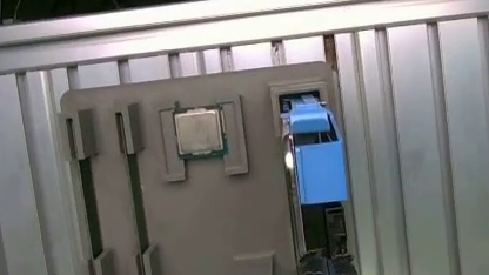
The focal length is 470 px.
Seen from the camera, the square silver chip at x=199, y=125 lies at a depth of 33.8 cm.
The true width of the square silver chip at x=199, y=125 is 3.5 cm.
